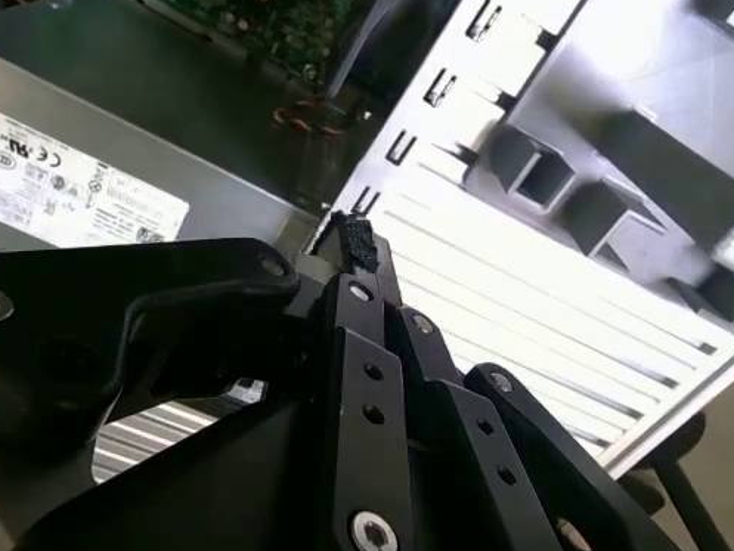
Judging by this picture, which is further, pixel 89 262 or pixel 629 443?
pixel 629 443

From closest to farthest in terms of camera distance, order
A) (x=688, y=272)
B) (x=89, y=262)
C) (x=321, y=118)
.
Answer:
(x=89, y=262), (x=321, y=118), (x=688, y=272)

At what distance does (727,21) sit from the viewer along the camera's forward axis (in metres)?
0.307

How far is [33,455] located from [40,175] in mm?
172

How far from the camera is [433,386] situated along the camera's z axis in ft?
0.330

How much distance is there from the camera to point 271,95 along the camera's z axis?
1.010ft

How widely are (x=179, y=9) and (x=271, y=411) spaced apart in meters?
0.294

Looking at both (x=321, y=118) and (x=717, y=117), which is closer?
(x=321, y=118)

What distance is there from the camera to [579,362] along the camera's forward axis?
0.469 meters

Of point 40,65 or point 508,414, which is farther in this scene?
point 40,65

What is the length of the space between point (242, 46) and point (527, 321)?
0.910ft

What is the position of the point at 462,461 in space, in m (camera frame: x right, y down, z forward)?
(0.014, 0.027, 0.085)

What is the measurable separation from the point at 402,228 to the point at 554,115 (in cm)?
11.7

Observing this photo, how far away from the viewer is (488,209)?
0.392m

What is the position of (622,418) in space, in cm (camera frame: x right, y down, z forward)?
(21.5, 12.1, 50.3)

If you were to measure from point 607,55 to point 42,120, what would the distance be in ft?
0.971

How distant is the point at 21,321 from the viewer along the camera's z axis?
6.9 centimetres

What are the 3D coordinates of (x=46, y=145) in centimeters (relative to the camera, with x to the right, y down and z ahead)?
(-11.4, -4.6, 20.0)

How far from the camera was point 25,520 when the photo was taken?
2.30 inches

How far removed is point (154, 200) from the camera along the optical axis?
0.212 metres

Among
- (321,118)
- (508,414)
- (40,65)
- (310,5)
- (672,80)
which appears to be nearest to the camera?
(508,414)

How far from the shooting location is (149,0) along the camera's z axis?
1.013 feet

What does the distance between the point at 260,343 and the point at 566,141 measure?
30.7cm
